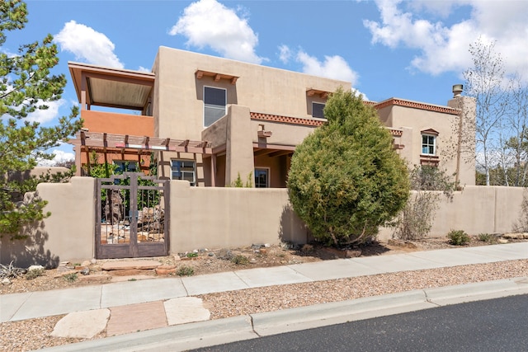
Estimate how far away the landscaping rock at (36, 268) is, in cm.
760.5
